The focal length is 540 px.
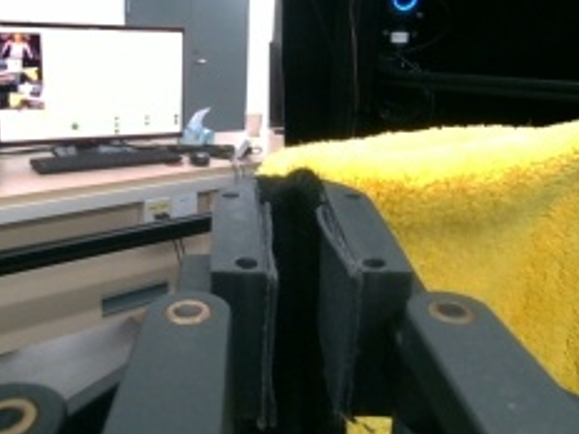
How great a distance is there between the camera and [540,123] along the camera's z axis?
1.213m

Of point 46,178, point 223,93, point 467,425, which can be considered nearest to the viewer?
point 467,425

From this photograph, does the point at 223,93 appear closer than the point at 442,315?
No

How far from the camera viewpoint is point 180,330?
6.5 cm

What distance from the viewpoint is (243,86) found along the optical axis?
203.64 inches

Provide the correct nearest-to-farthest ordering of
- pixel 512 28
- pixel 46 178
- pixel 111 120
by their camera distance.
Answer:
pixel 512 28 < pixel 46 178 < pixel 111 120

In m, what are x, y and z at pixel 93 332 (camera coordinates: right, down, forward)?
(-0.761, 0.450, 2.046)

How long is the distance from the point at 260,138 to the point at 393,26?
30.72 inches

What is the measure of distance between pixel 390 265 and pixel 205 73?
5.028 metres

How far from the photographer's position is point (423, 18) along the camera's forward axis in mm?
1388

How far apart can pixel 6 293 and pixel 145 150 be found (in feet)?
2.003

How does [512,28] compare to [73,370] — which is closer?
[512,28]

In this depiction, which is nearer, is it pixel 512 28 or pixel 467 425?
pixel 467 425

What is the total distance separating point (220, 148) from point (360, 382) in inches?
69.99

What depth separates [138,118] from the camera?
1.723 meters

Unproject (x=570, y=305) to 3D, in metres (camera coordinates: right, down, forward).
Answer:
(0.090, 0.028, 0.186)

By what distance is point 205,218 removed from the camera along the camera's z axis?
1228mm

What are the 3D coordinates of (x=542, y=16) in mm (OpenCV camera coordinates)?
(526, -422, 1175)

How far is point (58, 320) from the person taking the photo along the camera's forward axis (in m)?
1.403

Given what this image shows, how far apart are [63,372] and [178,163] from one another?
837 mm

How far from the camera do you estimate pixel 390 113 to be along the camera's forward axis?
4.905ft

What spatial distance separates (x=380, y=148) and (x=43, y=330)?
1.460m

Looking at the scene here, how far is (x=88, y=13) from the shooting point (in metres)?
3.948
